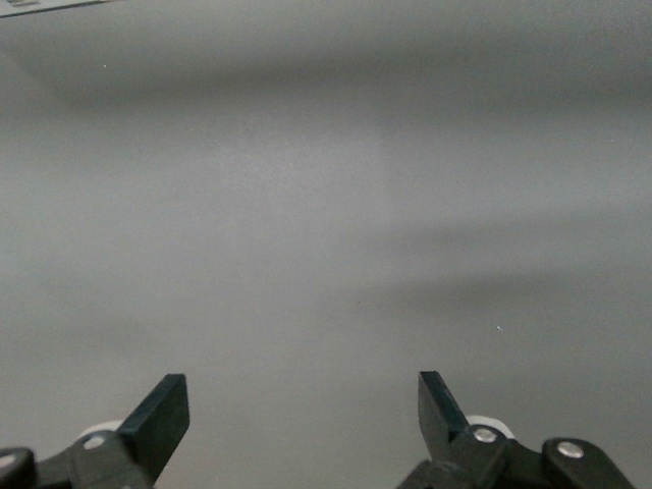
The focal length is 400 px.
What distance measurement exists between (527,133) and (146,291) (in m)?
0.55

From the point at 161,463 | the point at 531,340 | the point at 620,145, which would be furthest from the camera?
the point at 531,340

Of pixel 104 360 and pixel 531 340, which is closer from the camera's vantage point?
pixel 531 340

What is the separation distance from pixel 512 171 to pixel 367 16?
0.26m

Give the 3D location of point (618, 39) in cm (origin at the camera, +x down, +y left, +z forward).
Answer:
(-24.2, -33.4, 45.3)

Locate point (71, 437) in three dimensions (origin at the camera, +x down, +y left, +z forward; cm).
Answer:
(30.3, 41.3, 62.8)

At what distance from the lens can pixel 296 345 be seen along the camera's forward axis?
560 millimetres

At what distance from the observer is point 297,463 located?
596 millimetres

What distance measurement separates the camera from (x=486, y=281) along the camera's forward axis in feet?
1.70

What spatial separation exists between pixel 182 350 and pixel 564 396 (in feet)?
1.78

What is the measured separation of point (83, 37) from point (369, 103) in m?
0.38

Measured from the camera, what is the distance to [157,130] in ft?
1.72

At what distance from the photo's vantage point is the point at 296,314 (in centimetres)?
55.2

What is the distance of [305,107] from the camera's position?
0.50 meters

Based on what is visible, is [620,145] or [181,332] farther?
[181,332]

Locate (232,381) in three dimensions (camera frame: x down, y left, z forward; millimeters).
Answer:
(196, 142, 580)

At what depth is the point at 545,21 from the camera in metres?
0.46

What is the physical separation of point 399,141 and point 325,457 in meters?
0.47

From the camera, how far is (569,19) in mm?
454

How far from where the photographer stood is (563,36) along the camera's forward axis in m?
0.46

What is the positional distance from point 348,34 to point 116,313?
0.50m

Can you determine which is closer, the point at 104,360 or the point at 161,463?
the point at 161,463

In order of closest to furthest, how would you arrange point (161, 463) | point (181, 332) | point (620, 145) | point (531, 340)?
point (161, 463) < point (620, 145) < point (531, 340) < point (181, 332)
